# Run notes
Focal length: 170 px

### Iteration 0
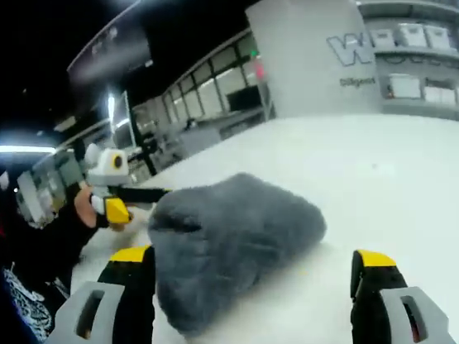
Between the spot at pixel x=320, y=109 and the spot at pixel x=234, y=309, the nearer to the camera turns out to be the spot at pixel x=234, y=309.

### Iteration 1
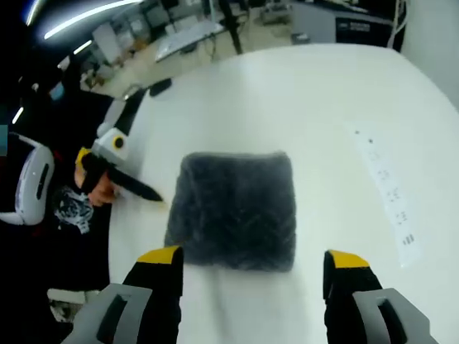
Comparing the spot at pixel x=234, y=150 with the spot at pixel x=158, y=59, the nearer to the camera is the spot at pixel x=234, y=150.
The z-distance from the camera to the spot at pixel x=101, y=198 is 29.4 cm.
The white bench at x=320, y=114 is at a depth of 32.0 cm.

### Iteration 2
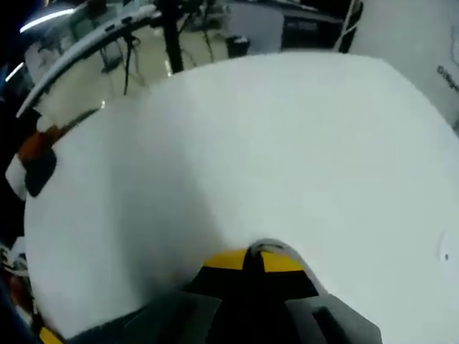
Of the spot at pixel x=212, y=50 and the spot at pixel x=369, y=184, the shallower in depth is the spot at pixel x=369, y=184.

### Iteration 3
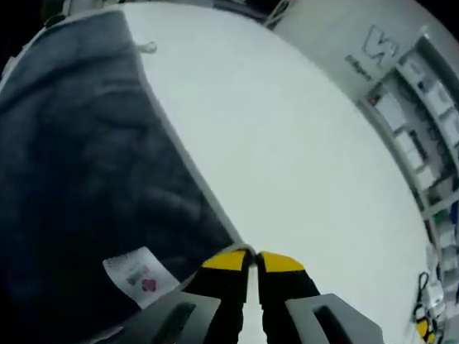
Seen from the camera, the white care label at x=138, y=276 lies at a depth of 8.7 cm.
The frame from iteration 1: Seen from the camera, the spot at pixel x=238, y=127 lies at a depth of 36.3 cm.
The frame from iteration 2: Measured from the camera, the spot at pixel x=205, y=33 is 233.3 cm away.
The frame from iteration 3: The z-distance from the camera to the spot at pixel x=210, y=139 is 17.0 cm.
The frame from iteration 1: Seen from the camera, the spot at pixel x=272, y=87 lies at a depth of 40.1 cm.
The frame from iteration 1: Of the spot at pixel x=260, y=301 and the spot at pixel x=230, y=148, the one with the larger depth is the spot at pixel x=230, y=148.
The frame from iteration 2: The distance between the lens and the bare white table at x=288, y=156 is 16.2 cm.
